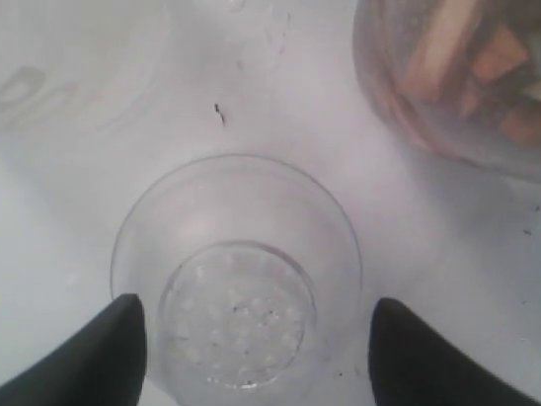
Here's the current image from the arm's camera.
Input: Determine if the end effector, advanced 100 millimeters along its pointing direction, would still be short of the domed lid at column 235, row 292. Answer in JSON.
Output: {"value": false}
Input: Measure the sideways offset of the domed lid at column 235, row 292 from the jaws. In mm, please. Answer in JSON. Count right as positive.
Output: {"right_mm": -8}
